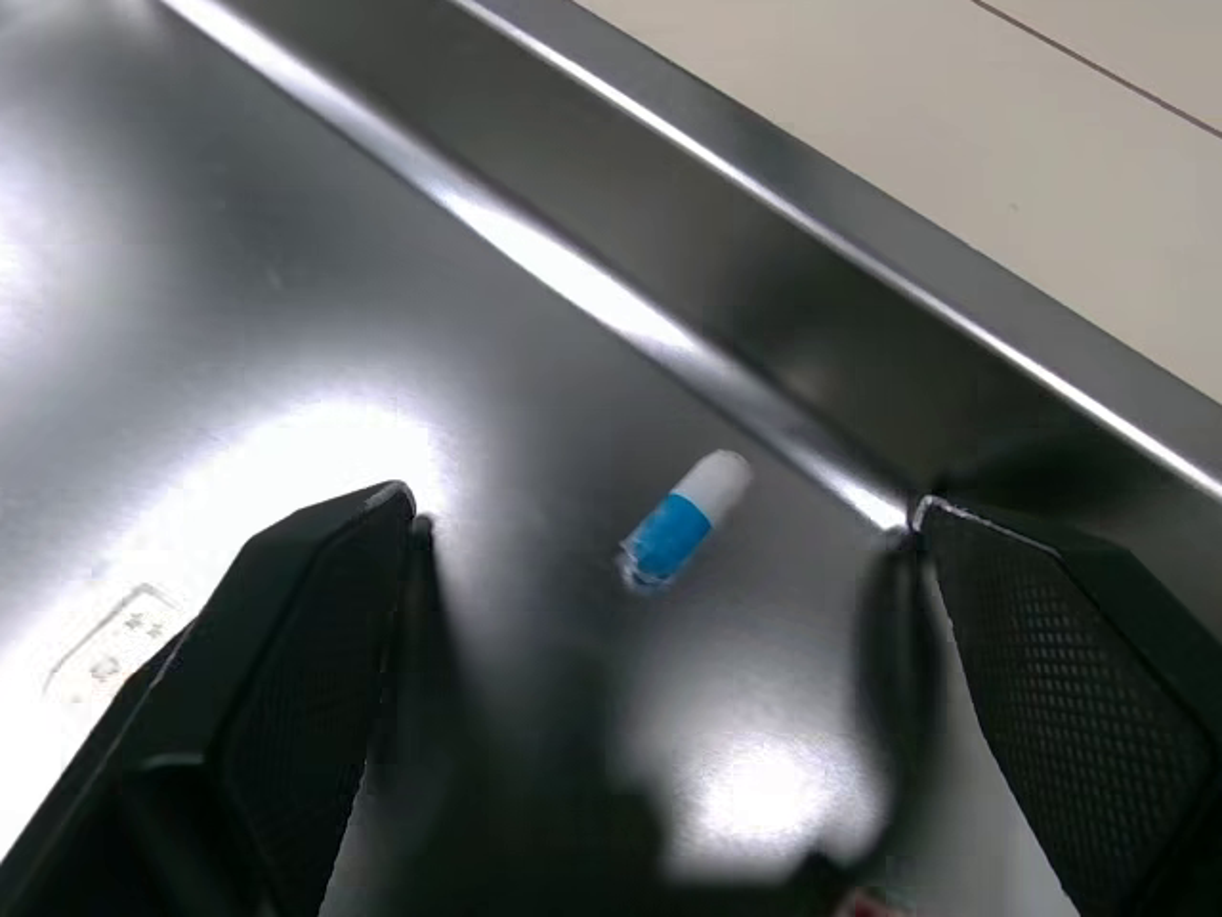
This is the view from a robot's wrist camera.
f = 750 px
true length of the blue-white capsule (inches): 1.0
